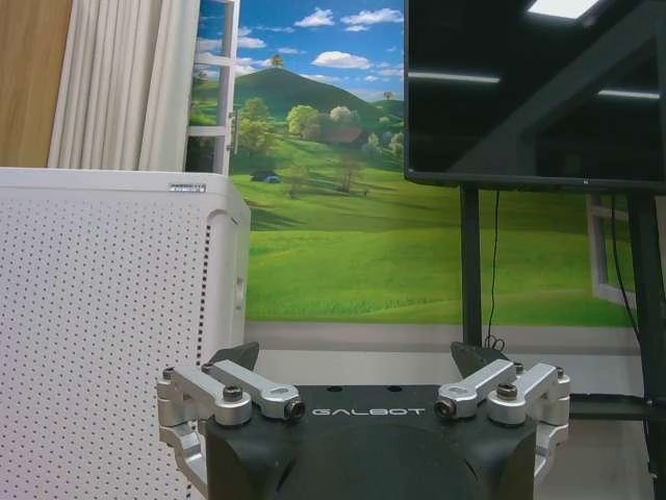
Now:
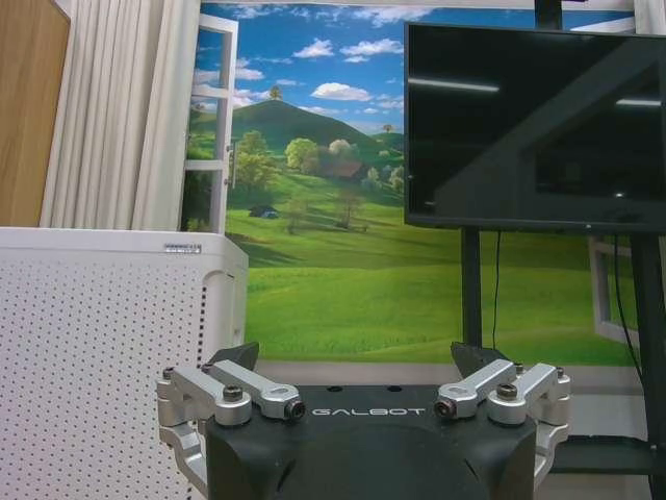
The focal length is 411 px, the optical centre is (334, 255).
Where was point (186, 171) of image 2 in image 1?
[189, 136]
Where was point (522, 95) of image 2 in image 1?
[521, 55]
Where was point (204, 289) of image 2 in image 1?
[208, 227]
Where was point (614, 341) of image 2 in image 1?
[611, 302]
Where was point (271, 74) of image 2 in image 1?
[272, 43]
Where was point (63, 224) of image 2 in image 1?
hidden
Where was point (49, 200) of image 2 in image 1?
[54, 160]
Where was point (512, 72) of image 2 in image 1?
[511, 32]
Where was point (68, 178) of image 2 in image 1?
[72, 139]
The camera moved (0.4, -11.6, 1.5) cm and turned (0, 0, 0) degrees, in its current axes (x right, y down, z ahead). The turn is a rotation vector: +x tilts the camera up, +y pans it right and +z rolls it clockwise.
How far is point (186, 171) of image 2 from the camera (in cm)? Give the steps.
In image 1: (189, 136)
Lens distortion: small
With the camera's turn undone = (189, 136) rotated by (0, 0, 0) degrees = (189, 136)
Shift in y = 136 - 171 = -35 px
Pixels from centre = 136 - 255 = -119 px
Depth = (focal length * move down - pixels from centre * move ahead) / shift = (411 * (-11.6) - (-119) * 1.5) / (-35) = (-4767.6 - (-178.5)) / (-35) = -4589.1 / (-35) = 131.1 cm
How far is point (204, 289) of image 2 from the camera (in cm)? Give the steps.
In image 1: (208, 227)
Lens distortion: small
With the camera's turn undone = (208, 227) rotated by (0, 0, 0) degrees = (208, 227)
Shift in y = 227 - 289 = -62 px
Pixels from centre = 227 - 255 = -28 px
Depth = (focal length * move down - pixels from centre * move ahead) / shift = (411 * (-11.6) - (-28) * 1.5) / (-62) = (-4767.6 - (-42)) / (-62) = -4725.6 / (-62) = 76.2 cm
